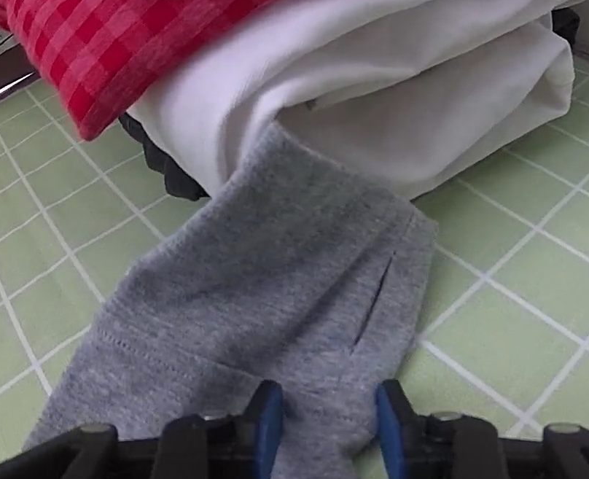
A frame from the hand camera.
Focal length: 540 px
The camera depth at the point at column 470, row 17 is 17 cm.
The point at column 141, row 80 and the point at column 137, row 203 sit about 13 cm from each other.
The z-distance from the camera to the point at column 141, row 80 is 14 cm.
In camera coordinates, the point at column 528, row 378 has a depth of 16 cm.
Of the point at column 137, row 203 and the point at column 100, row 67, the camera is closer to the point at column 100, row 67.
The camera is separated from the point at column 22, row 107 by 37 cm.
The depth of the point at column 539, row 55 is 20 cm.
In the real scene, the point at column 22, row 107 and the point at column 539, row 55 are separated by 35 cm, point to point.
